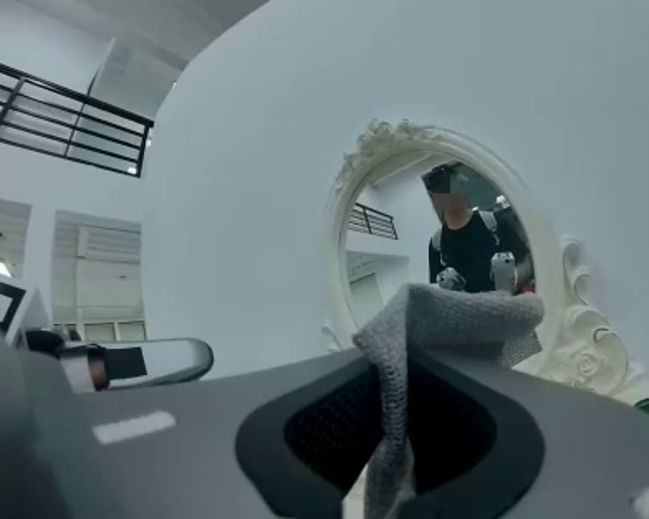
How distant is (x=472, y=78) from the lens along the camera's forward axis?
16.35 inches

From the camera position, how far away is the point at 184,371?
17.5 centimetres

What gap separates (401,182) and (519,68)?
1.324 feet

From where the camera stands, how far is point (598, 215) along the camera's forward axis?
0.26 m

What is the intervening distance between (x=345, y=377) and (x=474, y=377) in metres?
0.04

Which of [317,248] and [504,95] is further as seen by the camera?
[317,248]

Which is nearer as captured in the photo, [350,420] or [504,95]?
[350,420]

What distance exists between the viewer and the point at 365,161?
575 mm

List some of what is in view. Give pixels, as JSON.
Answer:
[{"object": "grey cloth", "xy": [444, 319]}]

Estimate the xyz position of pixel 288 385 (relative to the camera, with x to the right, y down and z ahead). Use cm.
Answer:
(-1.3, 4.0, 8.0)

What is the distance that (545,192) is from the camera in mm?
327

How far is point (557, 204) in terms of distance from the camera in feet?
1.03

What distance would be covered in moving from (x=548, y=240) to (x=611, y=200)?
14.9cm

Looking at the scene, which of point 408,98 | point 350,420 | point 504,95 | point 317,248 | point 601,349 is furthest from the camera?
point 317,248

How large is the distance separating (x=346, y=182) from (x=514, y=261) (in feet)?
1.41

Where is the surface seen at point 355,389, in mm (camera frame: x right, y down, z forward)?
(9, 45, 83)

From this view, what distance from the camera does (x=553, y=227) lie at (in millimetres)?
319

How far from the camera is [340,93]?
0.67m
